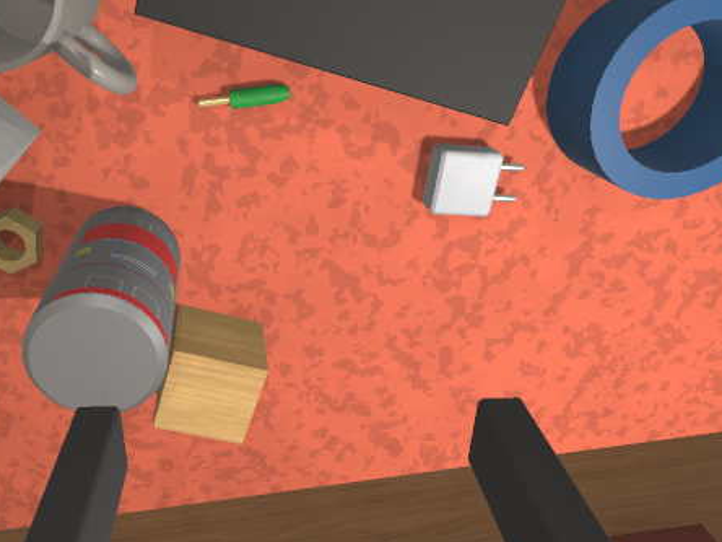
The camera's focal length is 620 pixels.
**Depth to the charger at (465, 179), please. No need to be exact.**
Around 38 cm

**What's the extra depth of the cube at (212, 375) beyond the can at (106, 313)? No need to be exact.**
Around 10 cm

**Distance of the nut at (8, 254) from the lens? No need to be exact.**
Around 35 cm

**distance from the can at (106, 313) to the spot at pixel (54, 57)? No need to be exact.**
Around 16 cm

